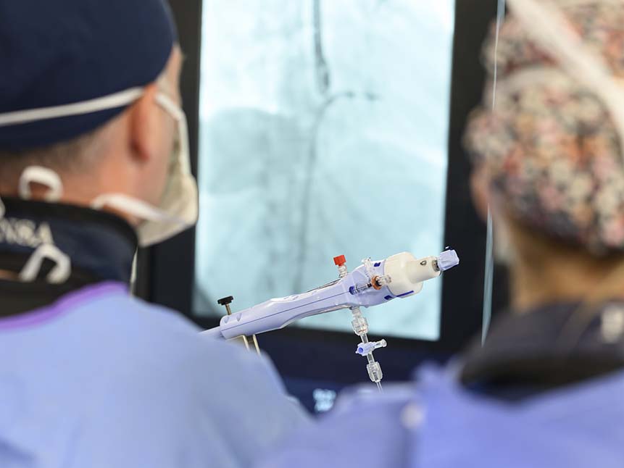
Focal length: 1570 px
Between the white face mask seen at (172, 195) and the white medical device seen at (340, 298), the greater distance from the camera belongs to the white medical device.
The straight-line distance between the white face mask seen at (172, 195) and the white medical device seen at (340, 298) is 42.1 cm.
